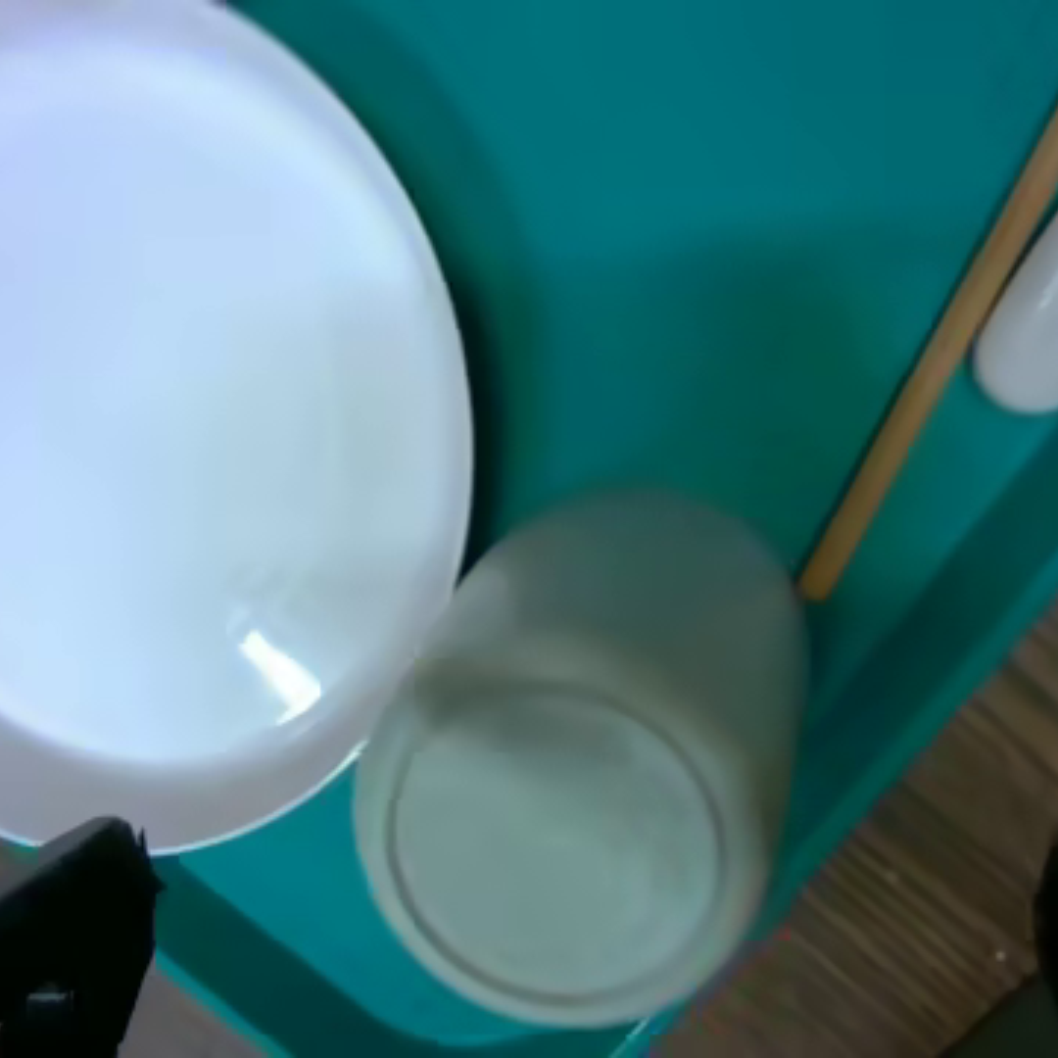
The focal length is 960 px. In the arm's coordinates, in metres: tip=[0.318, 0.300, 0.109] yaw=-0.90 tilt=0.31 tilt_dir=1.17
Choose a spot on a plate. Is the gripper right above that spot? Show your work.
Plate: pixel (74, 412)
Going straight down, the gripper lands at: (625, 769)
Offset right in the image ≈ -0.141 m
Offset up in the image ≈ 0.040 m
Image right, in the arm's axes = (cos(yaw), sin(yaw)) = (cos(-0.90), sin(-0.90)) = (0.622, -0.783)
Image up, in the arm's axes = (-sin(yaw), cos(yaw)) = (0.783, 0.622)
Move = offset right × image right + offset up × image up = -0.141 × (0.622, -0.783) + 0.040 × (0.783, 0.622) = (-0.056, 0.135) m
Target = tip + move = (0.318, 0.300) + (-0.056, 0.135) = (0.262, 0.435) m
Length of the move = √((-0.056)² + 0.135²) = 0.146 m
Lined up (within 0.02 m)? 0.146 ≥ 0.02, so no
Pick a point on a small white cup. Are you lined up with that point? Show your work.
Small white cup: pixel (574, 777)
Going straight down, the gripper lands at: (625, 769)
Offset right in the image ≈ -0.006 m
Offset up in the image ≈ -0.001 m
Image right, in the arm's axes = (cos(yaw), sin(yaw)) = (cos(-0.90), sin(-0.90)) = (0.622, -0.783)
Image up, in the arm's axes = (-sin(yaw), cos(yaw)) = (0.783, 0.622)
Move = offset right × image right + offset up × image up = -0.006 × (0.622, -0.783) + (-0.001) × (0.783, 0.622) = (-0.005, 0.004) m
Target = tip + move = (0.318, 0.300) + (-0.005, 0.004) = (0.313, 0.304) m
Length of the move = √((-0.005)² + 0.004²) = 0.006 m
Lined up (within 0.02 m)? 0.006 < 0.02, so yes
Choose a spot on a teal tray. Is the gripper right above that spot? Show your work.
Teal tray: pixel (780, 236)
Going straight down, the gripper lands at: (625, 769)
Offset right in the image ≈ 0.019 m
Offset up in the image ≈ 0.077 m
Image right, in the arm's axes = (cos(yaw), sin(yaw)) = (cos(-0.90), sin(-0.90)) = (0.622, -0.783)
Image up, in the arm's axes = (-sin(yaw), cos(yaw)) = (0.783, 0.622)
Move = offset right × image right + offset up × image up = 0.019 × (0.622, -0.783) + 0.077 × (0.783, 0.622) = (0.072, 0.033) m
Target = tip + move = (0.318, 0.300) + (0.072, 0.033) = (0.390, 0.333) m
Length of the move = √(0.072² + 0.033²) = 0.079 m
Lined up (within 0.02 m)? 0.079 ≥ 0.02, so no
